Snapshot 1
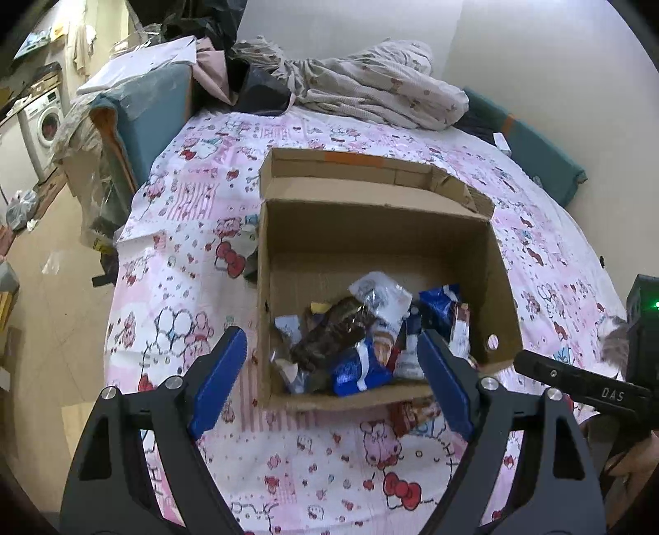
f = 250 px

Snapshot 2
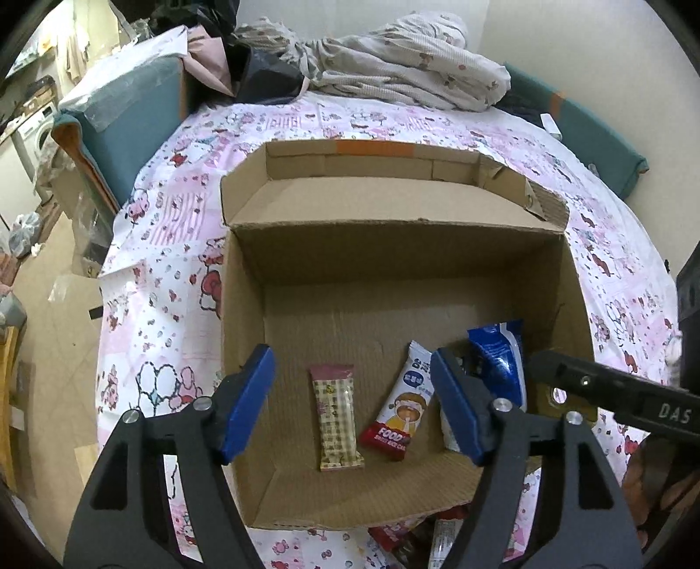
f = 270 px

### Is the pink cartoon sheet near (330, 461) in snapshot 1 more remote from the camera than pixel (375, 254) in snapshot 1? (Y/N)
N

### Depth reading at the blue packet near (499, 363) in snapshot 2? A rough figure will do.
That's 21 cm.

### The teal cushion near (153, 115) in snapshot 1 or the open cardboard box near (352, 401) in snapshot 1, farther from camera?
The teal cushion is further.

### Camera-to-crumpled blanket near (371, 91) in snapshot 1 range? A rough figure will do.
It's 80 cm away.

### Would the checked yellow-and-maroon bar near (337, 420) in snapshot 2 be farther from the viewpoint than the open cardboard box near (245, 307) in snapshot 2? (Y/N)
Y

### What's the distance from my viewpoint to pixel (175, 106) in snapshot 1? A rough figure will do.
It's roughly 49 cm from the lens.

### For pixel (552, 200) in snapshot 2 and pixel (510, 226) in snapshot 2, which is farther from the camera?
It's pixel (552, 200) in snapshot 2.

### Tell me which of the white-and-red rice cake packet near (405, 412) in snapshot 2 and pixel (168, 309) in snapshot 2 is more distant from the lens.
Pixel (168, 309) in snapshot 2 is deeper.

